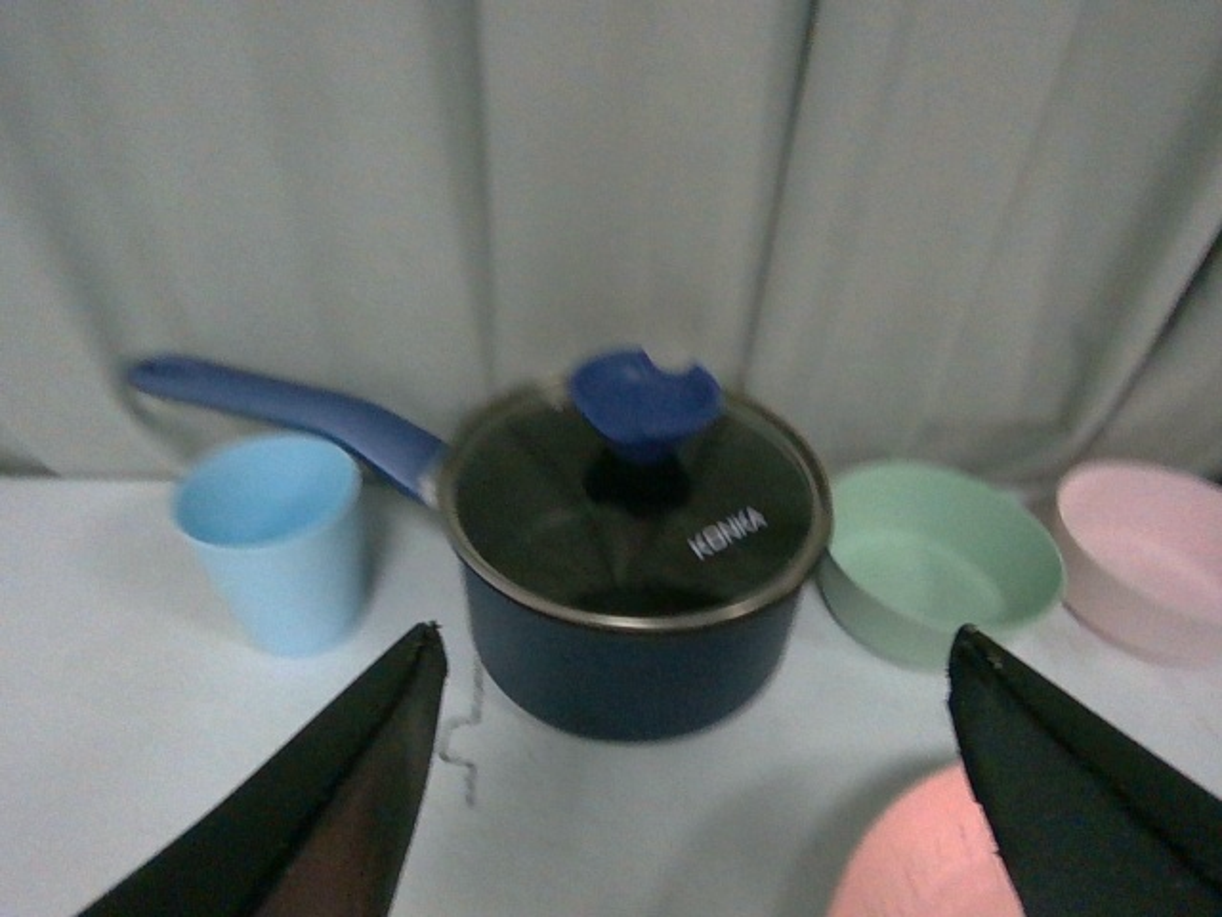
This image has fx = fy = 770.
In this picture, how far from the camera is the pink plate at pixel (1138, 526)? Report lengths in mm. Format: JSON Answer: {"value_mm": 445}
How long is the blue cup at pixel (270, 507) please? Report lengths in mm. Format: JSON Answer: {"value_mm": 101}
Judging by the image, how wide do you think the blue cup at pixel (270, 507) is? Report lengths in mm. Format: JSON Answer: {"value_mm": 69}
